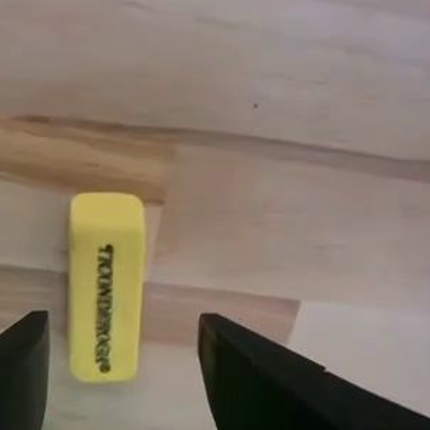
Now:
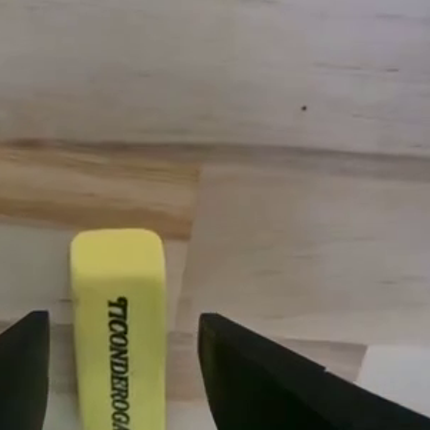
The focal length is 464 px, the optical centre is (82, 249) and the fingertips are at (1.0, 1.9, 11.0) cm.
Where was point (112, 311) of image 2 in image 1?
[101, 256]
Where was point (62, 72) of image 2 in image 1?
[73, 65]
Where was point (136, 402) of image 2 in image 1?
[116, 336]
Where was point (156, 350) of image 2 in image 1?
[134, 296]
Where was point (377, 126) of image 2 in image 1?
[311, 124]
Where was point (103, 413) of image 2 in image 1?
[88, 344]
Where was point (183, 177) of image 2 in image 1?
[162, 154]
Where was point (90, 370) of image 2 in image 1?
[80, 307]
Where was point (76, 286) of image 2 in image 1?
[72, 238]
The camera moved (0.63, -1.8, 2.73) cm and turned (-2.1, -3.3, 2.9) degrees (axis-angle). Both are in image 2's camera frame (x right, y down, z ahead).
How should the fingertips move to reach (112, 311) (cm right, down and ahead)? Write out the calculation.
In image 1: (101, 256)
Lens distortion: small
With the camera's turn undone = (101, 256) rotated by (2.1, 3.3, -2.9) degrees = (128, 237)
Disparity in y = 237 - 311 = -74 px
Pixels from centre = 237 - 249 = -12 px
Depth = (focal length * move down - pixels from centre * move ahead) / disparity = (464 * (-1.8) - (-12) * 2.73) / (-74) = (-835.2 - (-32.76)) / (-74) = -802.44 / (-74) = 10.8 cm
Right of the camera = (x - centre x) * depth / focal length = (112 - 82) * 10.8 / 464 = 0.7 cm
Down from the camera = (y - centre y) * depth / focal length = (311 - 249) * 10.8 / 464 = 1.4 cm
From the fingertips = (right, down, depth) - fingertips = (0.7, 1.4, 10.8) - (1.0, 1.9, 11.0) = (-0.3, -0.5, -0.2) cm
Would the fingertips close on that exact spot? yes
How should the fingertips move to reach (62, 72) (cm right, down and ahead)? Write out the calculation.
In image 1: (73, 65)
Lens distortion: small
With the camera's turn undone = (73, 65) rotated by (2.1, 3.3, -2.9) degrees = (90, 45)
Disparity in x = 90 - 62 = 28 px
Pixels from centre = 90 - 82 = 8 px
Depth = (focal length * move right - pixels from centre * move ahead) / disparity = (464 * 0.63 - 8 * 2.73) / 28 = (292.32 - 21.84) / 28 = 270.48 / 28 = 9.7 cm
Right of the camera = (x - centre x) * depth / focal length = (62 - 82) * 9.7 / 464 = -0.4 cm
Down from the camera = (y - centre y) * depth / focal length = (72 - 249) * 9.7 / 464 = -3.7 cm
From the fingertips = (right, down, depth) - fingertips = (-0.4, -3.7, 9.7) - (1.0, 1.9, 11.0) = (-1.4, -5.6, -1.3) cm
Would the fingertips close on that exact spot? no
